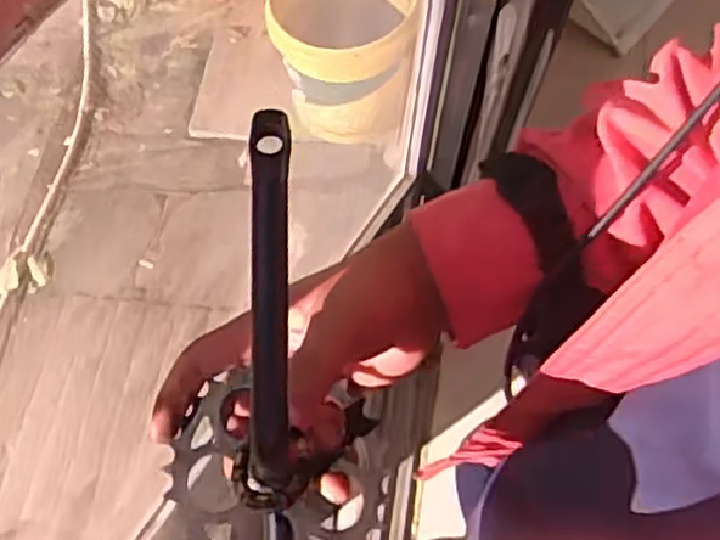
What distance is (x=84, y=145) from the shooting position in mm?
1904

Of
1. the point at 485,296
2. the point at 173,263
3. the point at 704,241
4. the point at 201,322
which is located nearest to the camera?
the point at 704,241

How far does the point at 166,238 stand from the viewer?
1.795 meters

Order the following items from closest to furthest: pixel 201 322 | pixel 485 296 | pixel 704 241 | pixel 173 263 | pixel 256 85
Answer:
pixel 704 241
pixel 485 296
pixel 201 322
pixel 173 263
pixel 256 85

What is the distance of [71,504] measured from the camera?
163.8cm

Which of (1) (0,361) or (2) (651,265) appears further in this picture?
(1) (0,361)

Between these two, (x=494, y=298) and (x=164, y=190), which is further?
(x=164, y=190)

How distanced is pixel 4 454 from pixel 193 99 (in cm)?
92.8

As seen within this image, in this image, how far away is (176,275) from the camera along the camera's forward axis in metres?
1.772

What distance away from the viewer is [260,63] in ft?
6.469

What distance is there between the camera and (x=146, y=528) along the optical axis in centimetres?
95.8

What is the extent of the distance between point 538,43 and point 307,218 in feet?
3.515

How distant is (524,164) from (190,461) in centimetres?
22.9

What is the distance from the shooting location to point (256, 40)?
1956mm

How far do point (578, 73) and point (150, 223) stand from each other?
3.149 feet

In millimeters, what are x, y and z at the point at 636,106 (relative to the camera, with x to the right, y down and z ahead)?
(133, -81, 409)

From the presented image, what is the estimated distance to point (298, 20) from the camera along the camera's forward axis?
1.633 m

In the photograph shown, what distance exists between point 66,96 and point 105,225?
0.446 m

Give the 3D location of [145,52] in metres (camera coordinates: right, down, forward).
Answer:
(-0.559, -0.567, 1.997)

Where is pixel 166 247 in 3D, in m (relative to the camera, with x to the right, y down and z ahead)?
(-0.444, -0.052, 1.791)

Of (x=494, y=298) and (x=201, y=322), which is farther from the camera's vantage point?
(x=201, y=322)

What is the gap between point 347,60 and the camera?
1482mm

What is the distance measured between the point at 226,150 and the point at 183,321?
417 millimetres
